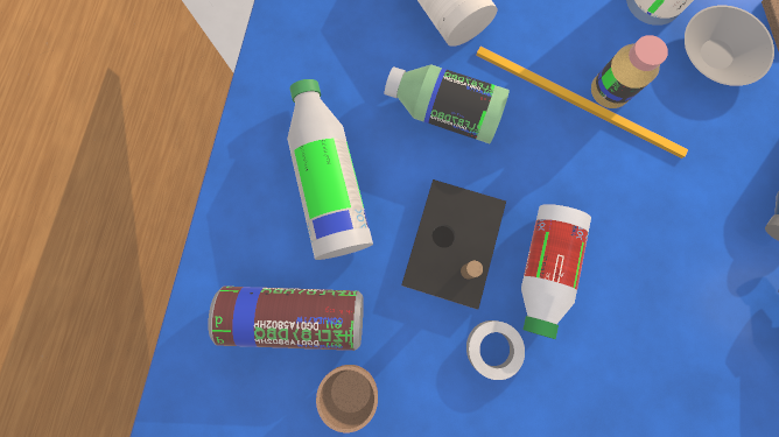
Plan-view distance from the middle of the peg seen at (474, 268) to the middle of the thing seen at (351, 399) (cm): 15.6 centimeters
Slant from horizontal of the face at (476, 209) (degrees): 0 deg
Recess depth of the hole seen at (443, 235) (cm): 1.3 centimeters
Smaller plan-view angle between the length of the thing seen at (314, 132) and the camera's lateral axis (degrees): 75 deg
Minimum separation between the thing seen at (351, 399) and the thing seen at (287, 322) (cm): 1.2 centimeters
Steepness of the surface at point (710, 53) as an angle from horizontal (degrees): 0 deg
